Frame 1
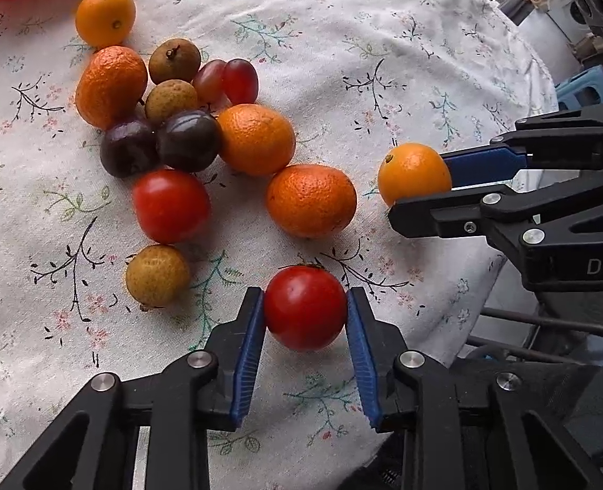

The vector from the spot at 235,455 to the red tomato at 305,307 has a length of 0.086 m.
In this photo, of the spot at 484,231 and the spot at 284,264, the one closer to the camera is the spot at 484,231.
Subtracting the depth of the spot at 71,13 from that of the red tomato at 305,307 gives -0.030 m.
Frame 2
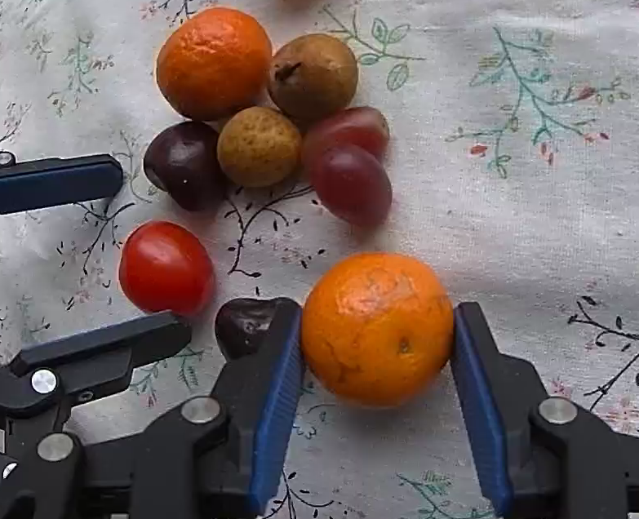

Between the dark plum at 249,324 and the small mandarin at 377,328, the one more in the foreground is the small mandarin.
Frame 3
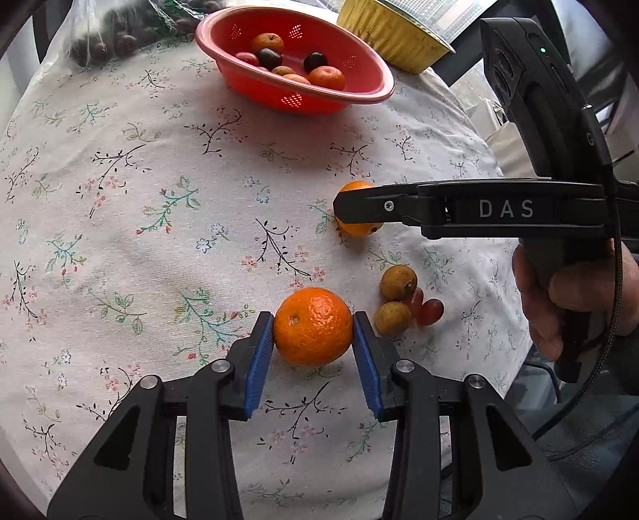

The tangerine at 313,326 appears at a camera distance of 0.105 m.
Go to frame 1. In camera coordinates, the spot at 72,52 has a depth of 0.136 m.
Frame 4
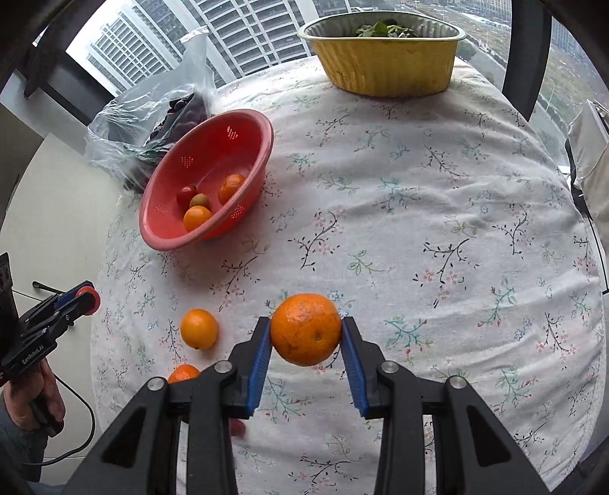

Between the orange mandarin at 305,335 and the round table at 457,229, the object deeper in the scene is the round table.
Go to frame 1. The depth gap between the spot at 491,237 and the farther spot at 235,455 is 0.024 m.
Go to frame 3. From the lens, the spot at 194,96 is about 0.165 m away.
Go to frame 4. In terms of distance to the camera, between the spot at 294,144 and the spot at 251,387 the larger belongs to the spot at 294,144.
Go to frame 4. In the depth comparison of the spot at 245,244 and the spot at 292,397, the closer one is the spot at 292,397.
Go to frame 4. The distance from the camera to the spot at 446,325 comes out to 0.154 m.
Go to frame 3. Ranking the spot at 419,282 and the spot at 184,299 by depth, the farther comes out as the spot at 419,282.
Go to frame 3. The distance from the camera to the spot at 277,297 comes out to 0.150 m.
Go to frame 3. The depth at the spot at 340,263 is 0.176 m.
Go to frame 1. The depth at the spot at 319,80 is 0.174 m.
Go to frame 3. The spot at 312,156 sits 0.193 m from the camera.
